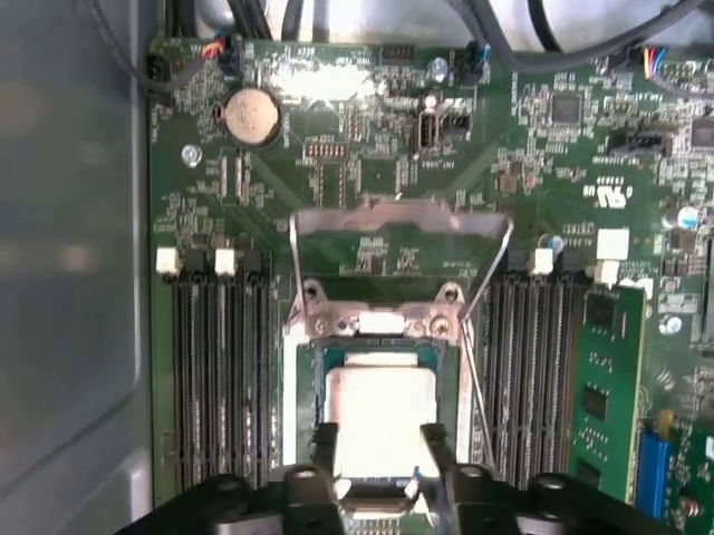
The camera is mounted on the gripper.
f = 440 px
To fix the centring error on the chip at (563, 105), should the camera be rotated left or right?
A: left B: right
Answer: B
To move the motherboard at (588, 326) closer to the middle of the picture, which way would it have to go, right or left?
A: left B: right
Answer: A
